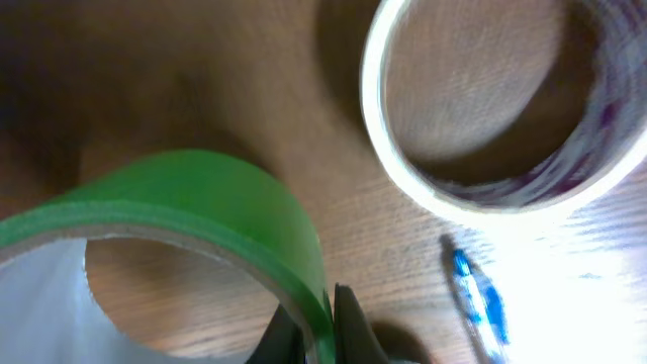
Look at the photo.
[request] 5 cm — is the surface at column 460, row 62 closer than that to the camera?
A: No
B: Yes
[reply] A
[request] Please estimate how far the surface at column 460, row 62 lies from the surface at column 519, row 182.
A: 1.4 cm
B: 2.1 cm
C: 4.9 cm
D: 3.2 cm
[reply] C
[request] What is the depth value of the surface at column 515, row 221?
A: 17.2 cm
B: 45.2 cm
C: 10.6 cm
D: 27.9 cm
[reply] C
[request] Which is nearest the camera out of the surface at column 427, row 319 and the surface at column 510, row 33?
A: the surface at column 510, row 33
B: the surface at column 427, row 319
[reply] A
